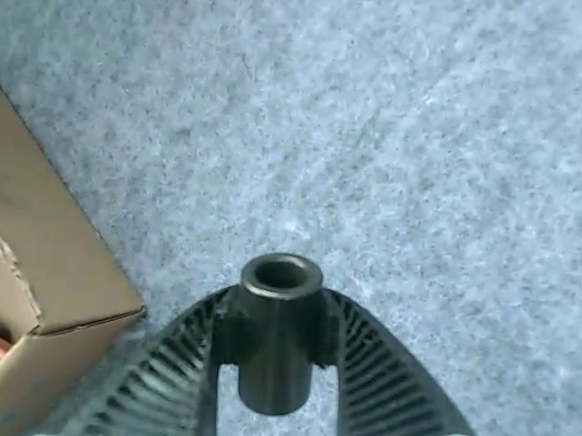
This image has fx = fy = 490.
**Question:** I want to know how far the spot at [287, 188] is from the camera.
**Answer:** 7.0 in from the camera.

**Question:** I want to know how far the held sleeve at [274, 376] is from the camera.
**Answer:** 4.5 in from the camera.

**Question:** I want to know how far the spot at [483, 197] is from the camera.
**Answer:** 6.0 in from the camera.

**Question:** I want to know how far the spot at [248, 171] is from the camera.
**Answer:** 7.2 in from the camera.

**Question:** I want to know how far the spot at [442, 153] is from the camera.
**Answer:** 6.2 in from the camera.

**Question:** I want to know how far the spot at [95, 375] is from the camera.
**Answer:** 8.3 in from the camera.

